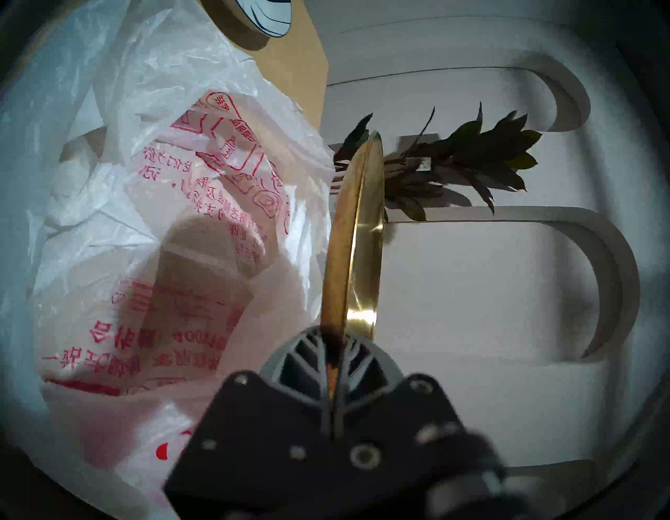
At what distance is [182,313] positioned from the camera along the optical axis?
0.218m

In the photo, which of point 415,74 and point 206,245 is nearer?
point 206,245

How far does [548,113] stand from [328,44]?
1.822 metres

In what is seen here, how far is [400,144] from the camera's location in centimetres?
153.6

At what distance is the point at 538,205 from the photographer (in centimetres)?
119.9

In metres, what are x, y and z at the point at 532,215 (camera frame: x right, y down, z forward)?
(1.126, -0.241, 1.288)

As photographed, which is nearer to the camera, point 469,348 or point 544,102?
point 469,348

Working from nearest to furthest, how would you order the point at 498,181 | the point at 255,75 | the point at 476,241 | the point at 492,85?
the point at 255,75
the point at 498,181
the point at 476,241
the point at 492,85

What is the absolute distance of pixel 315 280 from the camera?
36.8 cm

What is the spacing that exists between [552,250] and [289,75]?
1624mm

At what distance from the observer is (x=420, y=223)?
157.1cm

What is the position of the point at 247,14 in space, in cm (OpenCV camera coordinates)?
(-9.8, -28.6, 24.5)

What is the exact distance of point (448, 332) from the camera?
4.472 feet

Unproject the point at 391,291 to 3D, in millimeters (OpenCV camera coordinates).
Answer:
(363, 200, 1519)

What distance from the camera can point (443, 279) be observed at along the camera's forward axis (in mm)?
1447

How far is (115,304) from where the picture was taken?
0.531 feet

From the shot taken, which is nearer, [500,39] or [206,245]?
[206,245]

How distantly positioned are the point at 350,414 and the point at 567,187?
5.698 feet

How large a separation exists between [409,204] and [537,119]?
118.6 cm

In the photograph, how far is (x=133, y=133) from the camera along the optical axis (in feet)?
0.472

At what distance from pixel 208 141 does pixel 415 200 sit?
128.3cm

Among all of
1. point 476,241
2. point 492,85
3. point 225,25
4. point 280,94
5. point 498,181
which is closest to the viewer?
point 280,94

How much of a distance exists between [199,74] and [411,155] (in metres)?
1.299
